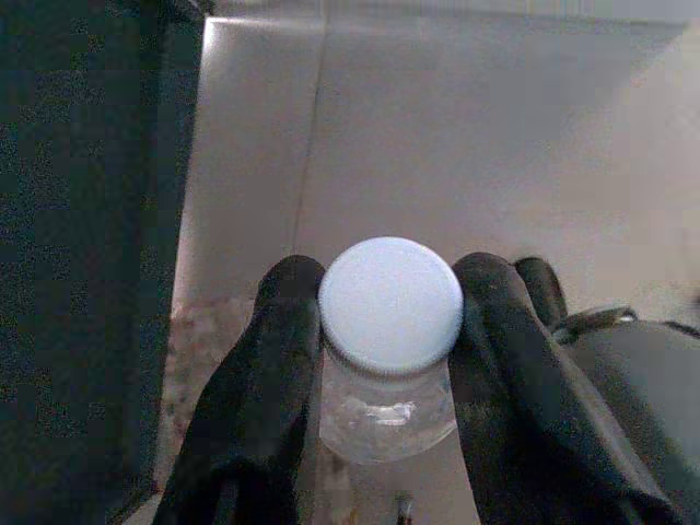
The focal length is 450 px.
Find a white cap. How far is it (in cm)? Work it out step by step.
Location: (389, 295)
Edges: (319, 305), (462, 305)
Size in pixels = 462 − 319 = 143 px
True size ≈ 2.7 cm
Depth = focal length × true size ÷ size in pixels = 450 × 2.7 ÷ 143 = 8.5 cm
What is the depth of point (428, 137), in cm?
63.4
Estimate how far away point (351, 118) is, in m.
0.66
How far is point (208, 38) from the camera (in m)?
0.69
